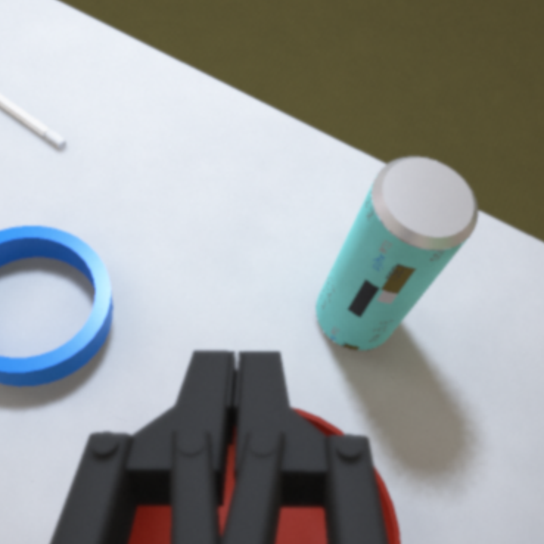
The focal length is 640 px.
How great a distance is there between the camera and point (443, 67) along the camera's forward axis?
1.44 m

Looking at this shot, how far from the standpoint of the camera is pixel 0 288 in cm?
38.9

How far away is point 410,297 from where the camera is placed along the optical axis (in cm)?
33.7

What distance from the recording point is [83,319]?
38.8 cm

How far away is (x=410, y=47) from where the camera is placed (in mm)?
1454

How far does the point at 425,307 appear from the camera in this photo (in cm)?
42.8

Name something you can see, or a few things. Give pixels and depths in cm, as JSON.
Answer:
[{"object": "can", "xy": [394, 251], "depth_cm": 30.1}]

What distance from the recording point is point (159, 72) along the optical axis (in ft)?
1.61

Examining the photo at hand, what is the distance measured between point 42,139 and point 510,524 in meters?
0.39

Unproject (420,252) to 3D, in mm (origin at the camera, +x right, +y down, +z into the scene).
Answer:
(69, -9, 295)

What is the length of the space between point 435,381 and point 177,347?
0.16 meters

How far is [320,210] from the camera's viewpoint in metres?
0.45

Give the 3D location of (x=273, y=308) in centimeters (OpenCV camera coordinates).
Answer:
(0.1, 2.4, 41.0)
